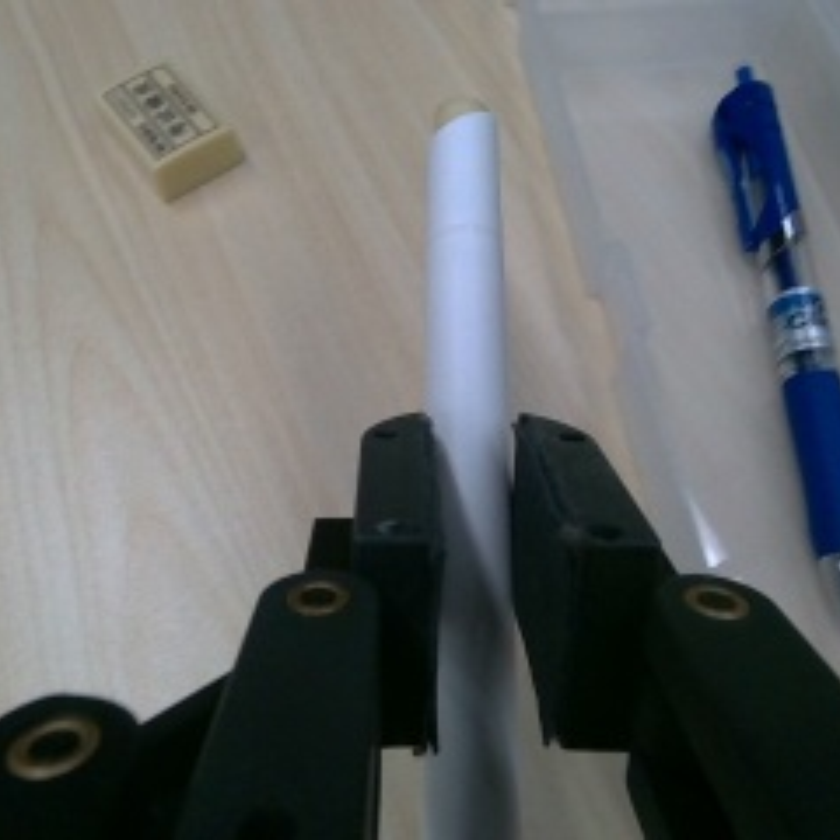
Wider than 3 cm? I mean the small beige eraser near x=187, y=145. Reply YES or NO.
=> NO
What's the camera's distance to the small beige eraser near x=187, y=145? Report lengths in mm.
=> approximately 182 mm
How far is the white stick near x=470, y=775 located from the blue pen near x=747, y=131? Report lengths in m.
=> approximately 0.173 m
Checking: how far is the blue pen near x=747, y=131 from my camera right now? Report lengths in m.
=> approximately 0.188 m
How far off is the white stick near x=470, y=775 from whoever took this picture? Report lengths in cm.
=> approximately 8.0 cm
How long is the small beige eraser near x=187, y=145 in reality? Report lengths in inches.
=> approximately 1.3 in
